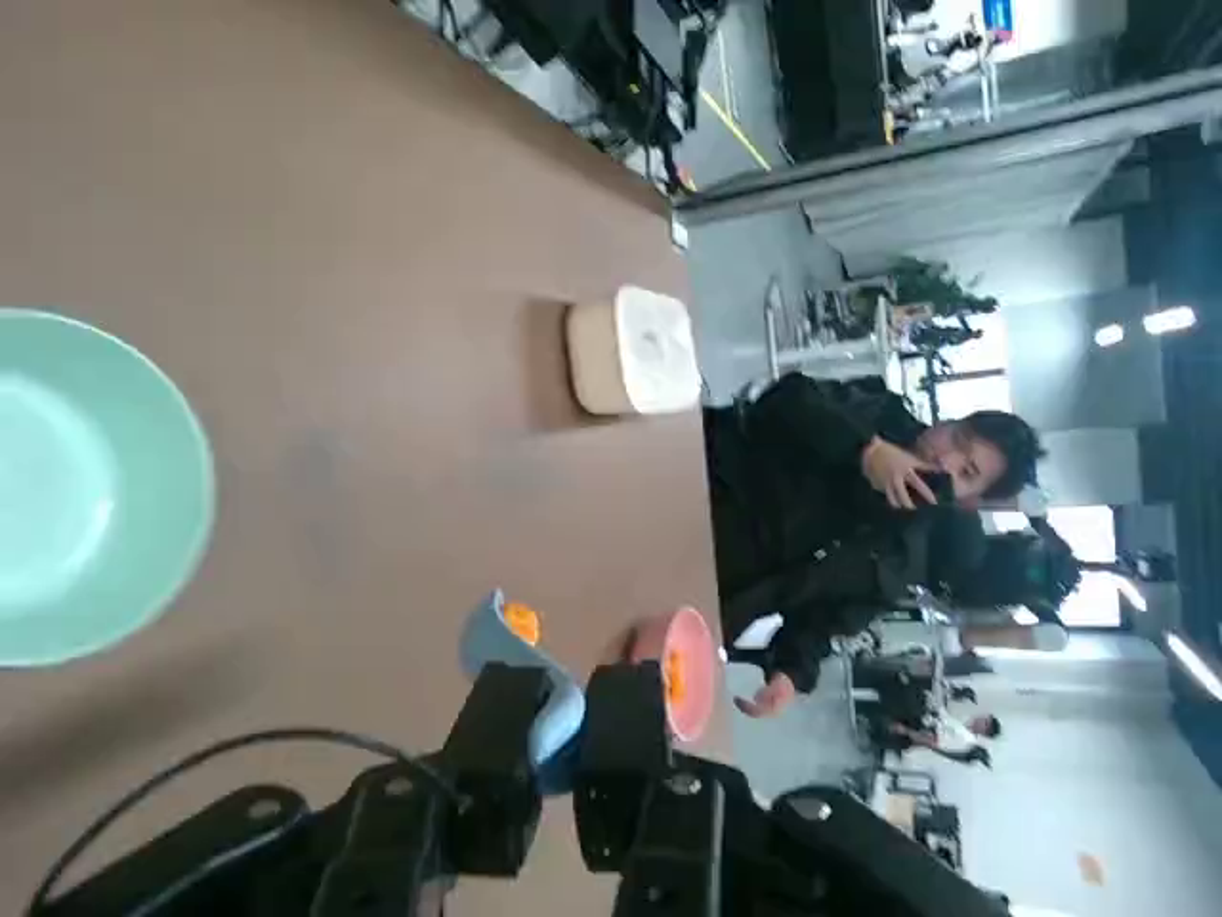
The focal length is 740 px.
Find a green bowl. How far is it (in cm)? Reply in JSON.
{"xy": [107, 482], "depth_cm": 30.5}
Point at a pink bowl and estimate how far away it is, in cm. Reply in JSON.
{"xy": [663, 644], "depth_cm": 72.9}
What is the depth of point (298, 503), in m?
0.402
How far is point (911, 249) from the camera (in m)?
6.112
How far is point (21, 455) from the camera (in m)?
0.281
